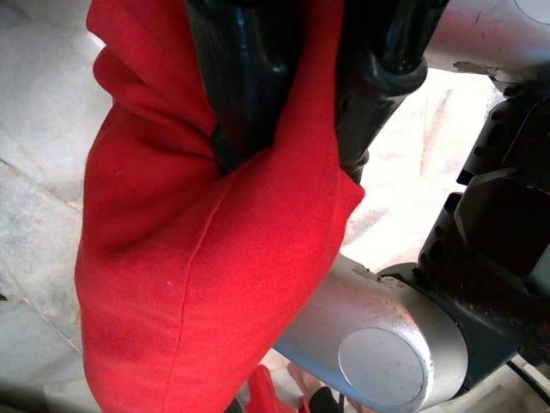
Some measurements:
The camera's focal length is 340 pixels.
Has the red fabric @ (x=198, y=259) got more than 100 mm of space between it and the camera? no
Has the spot at (x=125, y=175) got more than 66 mm of space between it and the camera? yes
Has the spot at (x=354, y=238) got more than 800 mm of space between it and the camera? yes
Has the spot at (x=19, y=233) got more than 1800 mm of space between it and the camera? no
Has the spot at (x=424, y=155) got more than 2000 mm of space between it and the camera? no
Has the spot at (x=245, y=329) got more than 60 mm of space between it and the camera? yes
